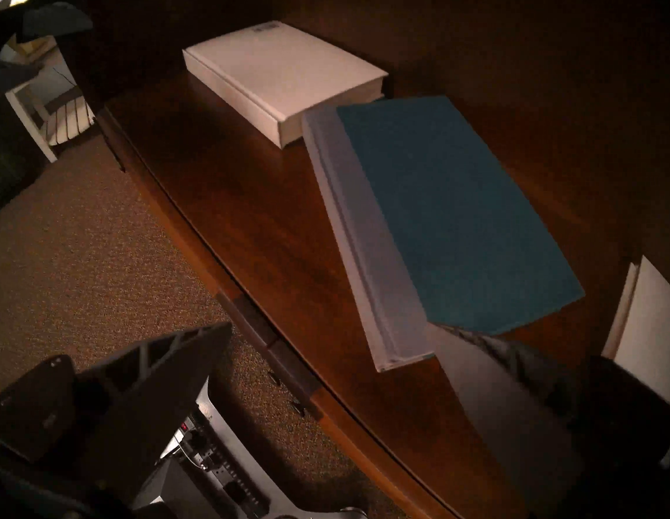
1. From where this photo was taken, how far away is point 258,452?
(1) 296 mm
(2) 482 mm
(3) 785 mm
3
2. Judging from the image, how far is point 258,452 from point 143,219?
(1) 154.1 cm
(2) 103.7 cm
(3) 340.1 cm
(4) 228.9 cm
2
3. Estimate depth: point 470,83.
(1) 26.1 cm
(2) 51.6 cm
1
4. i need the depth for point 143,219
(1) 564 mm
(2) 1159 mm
2
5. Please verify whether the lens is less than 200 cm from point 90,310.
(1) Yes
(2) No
1
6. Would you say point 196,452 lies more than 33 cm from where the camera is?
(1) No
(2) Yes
2
